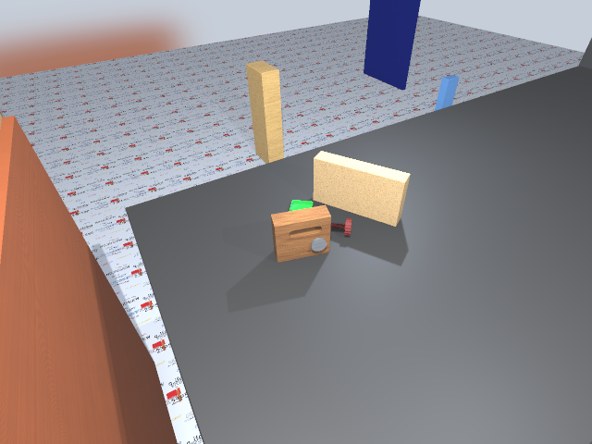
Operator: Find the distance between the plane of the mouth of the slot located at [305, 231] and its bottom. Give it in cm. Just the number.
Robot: 1.0
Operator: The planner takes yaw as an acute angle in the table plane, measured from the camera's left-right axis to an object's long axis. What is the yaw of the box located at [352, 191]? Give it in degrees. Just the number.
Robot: 30
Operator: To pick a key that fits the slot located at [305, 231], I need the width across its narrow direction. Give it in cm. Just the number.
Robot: 1.8
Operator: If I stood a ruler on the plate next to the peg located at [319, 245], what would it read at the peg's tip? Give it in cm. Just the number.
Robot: 0.6
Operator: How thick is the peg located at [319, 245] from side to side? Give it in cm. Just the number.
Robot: 3.2
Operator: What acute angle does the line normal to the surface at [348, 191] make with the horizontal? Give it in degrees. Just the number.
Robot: 0
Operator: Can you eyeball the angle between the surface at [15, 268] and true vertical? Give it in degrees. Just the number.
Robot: 0
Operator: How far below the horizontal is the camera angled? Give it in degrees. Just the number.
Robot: 40
